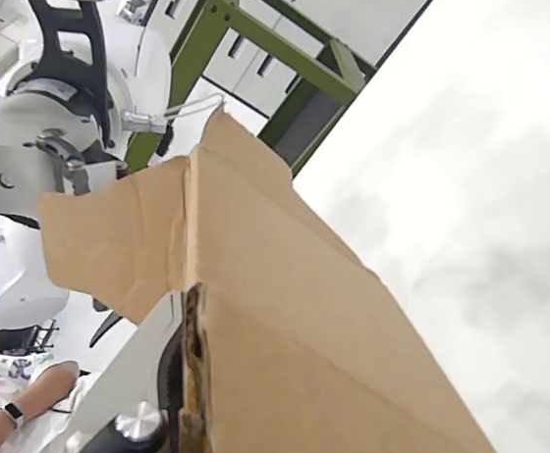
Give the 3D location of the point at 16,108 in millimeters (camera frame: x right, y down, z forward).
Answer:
(-132, -62, 231)

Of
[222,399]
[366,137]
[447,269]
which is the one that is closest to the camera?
[222,399]

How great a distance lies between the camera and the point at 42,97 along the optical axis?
0.779 ft

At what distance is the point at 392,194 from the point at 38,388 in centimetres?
82.6

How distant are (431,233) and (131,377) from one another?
1.017 feet

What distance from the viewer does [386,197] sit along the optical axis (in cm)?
43.5

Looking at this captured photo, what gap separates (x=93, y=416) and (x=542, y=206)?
11.41 inches

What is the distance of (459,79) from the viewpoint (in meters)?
0.418

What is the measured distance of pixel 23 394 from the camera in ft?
2.833

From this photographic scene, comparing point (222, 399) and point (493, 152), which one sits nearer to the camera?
point (222, 399)

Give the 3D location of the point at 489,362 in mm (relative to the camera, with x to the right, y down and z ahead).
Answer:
(123, 77, 276)

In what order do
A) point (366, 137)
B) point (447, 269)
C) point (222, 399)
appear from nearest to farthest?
point (222, 399)
point (447, 269)
point (366, 137)

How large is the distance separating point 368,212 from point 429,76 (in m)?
0.134

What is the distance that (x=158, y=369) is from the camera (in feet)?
0.303

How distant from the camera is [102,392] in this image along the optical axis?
88mm

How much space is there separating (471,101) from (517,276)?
165mm

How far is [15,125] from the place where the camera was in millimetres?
220

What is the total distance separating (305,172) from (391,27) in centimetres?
113.1

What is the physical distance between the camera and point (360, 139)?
51.6 centimetres

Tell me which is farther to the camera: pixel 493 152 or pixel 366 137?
pixel 366 137

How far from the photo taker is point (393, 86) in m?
0.506

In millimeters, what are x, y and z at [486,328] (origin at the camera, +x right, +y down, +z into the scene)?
(125, 60, 288)
